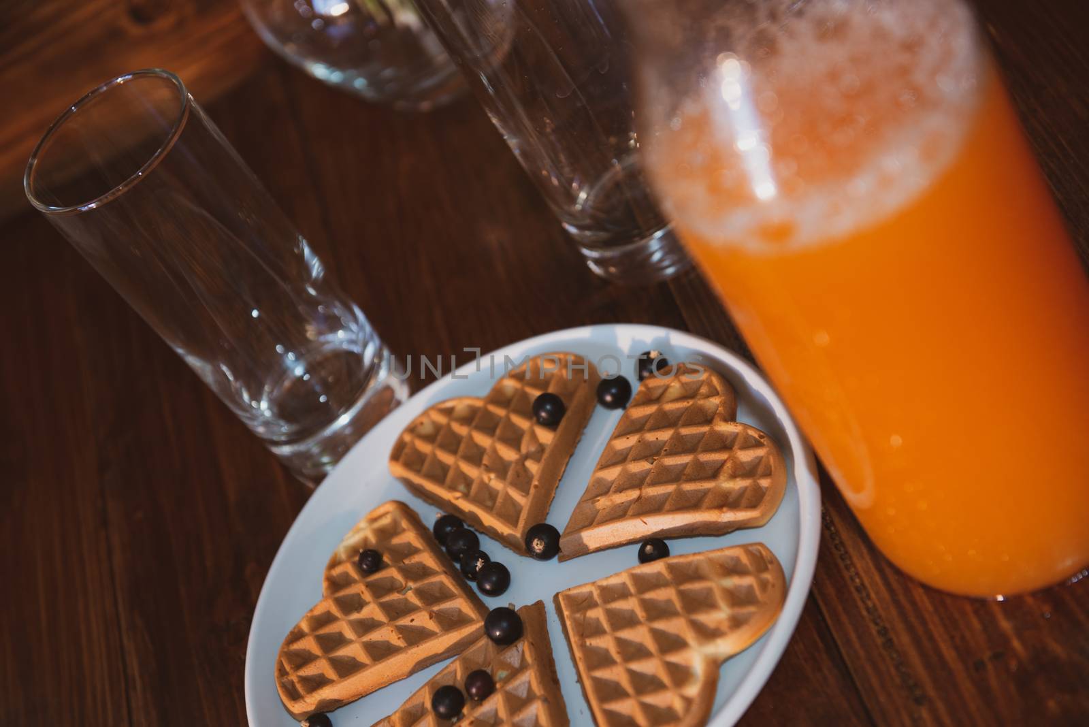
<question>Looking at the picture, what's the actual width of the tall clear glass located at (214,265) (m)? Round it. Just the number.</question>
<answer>0.05</answer>
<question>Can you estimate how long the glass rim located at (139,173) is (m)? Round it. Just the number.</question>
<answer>0.06</answer>
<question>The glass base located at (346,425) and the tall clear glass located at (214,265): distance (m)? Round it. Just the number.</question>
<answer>0.07</answer>
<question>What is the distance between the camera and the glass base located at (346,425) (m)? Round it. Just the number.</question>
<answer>0.51</answer>
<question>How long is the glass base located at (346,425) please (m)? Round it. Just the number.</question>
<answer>0.05</answer>
